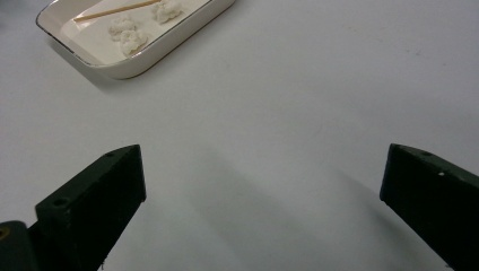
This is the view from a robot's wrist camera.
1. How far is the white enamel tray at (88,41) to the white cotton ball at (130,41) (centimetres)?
5.7 cm
